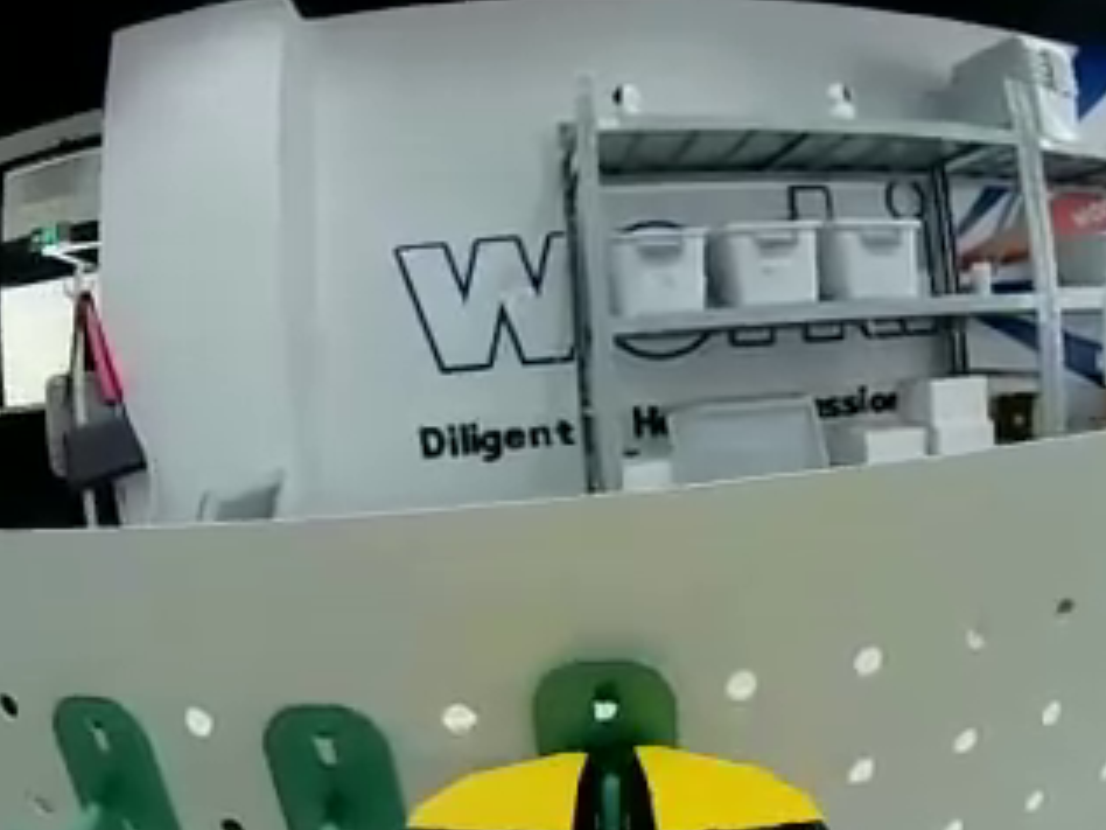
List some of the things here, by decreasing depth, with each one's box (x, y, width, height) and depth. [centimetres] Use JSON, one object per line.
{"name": "white storage bin", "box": [826, 420, 105, 46], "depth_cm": 224.1}
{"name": "white storage bin", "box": [900, 375, 87, 52], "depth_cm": 221.2}
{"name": "white storage bin", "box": [928, 417, 66, 42], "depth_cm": 219.3}
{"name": "white storage bin", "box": [668, 396, 158, 91], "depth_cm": 207.3}
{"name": "white storage bin", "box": [710, 221, 109, 87], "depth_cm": 203.2}
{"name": "white storage bin", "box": [819, 221, 101, 80], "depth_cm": 202.7}
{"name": "white cardboard box", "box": [945, 35, 133, 105], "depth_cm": 201.9}
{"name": "white storage bin", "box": [609, 228, 98, 87], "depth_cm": 201.4}

